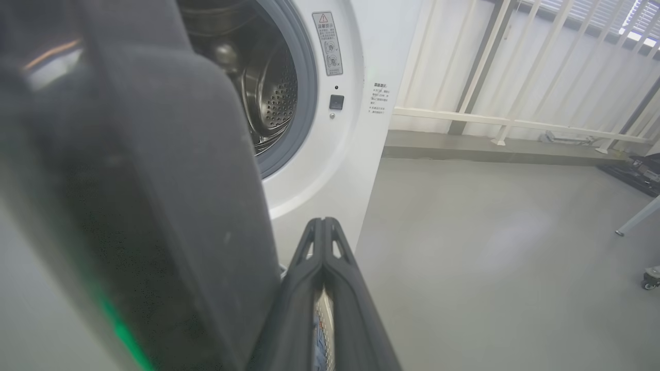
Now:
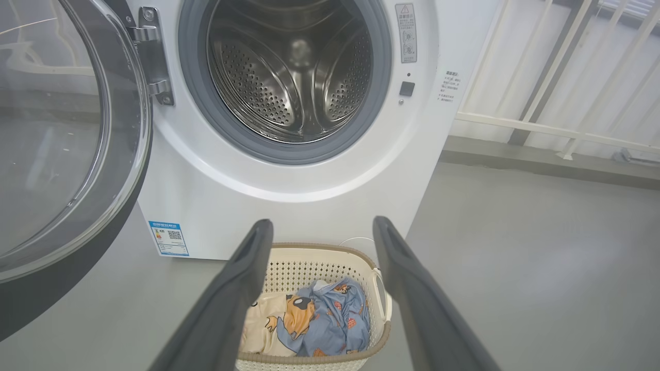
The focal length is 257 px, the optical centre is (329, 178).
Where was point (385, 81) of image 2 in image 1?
[312, 95]
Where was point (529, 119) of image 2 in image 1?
[464, 111]
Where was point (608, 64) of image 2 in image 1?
[530, 55]
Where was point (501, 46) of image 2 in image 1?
[434, 42]
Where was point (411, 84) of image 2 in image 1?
[340, 97]
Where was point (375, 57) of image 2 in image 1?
[298, 70]
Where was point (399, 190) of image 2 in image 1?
[342, 205]
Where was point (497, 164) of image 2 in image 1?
[440, 155]
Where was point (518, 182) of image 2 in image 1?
[459, 170]
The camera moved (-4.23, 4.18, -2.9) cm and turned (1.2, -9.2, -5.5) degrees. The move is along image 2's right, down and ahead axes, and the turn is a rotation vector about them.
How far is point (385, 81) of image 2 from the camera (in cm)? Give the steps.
Match in image 1: (312, 95)
Lens distortion: small
With the camera's turn undone = (312, 95) rotated by (-1.2, 9.2, 5.5) degrees = (361, 101)
Parallax in x = 361 - 385 = -24 px
Pixels from centre = 361 - 329 = 32 px
Depth = (focal length × move right - pixels from centre × move ahead) / parallax = (257 × (-4.23) - 32 × (-2.9)) / (-24) = (-1087.11 - (-92.8)) / (-24) = -994.31 / (-24) = 41.4 cm
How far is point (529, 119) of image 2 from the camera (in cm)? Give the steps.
Match in image 1: (464, 111)
Lens distortion: small
With the camera's turn undone = (464, 111) rotated by (-1.2, 9.2, 5.5) degrees = (528, 126)
Parallax in y = 126 - 119 = 7 px, too small to triangulate
Estimated depth ≈ 131.7 cm
